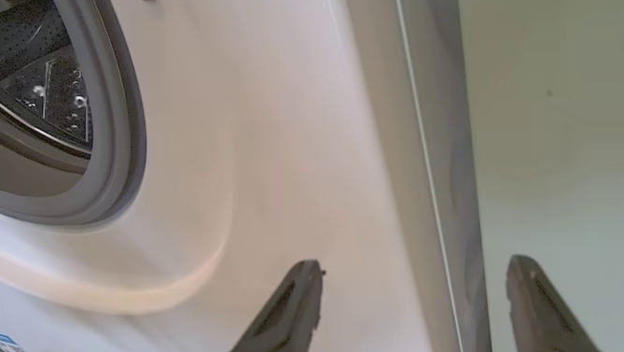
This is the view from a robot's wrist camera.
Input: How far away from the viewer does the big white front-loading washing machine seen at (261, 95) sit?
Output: Around 21.3 centimeters
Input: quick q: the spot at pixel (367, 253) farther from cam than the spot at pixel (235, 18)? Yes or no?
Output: Yes
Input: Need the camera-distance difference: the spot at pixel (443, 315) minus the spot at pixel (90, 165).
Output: Around -5.9 centimeters
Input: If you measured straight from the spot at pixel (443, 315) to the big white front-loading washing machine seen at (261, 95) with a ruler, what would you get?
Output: Around 17.4 centimeters
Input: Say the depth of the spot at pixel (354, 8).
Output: Around 17.4 centimeters
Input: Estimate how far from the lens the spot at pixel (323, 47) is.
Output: Around 18.4 centimeters
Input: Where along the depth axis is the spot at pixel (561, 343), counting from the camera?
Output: Around 7.3 centimeters
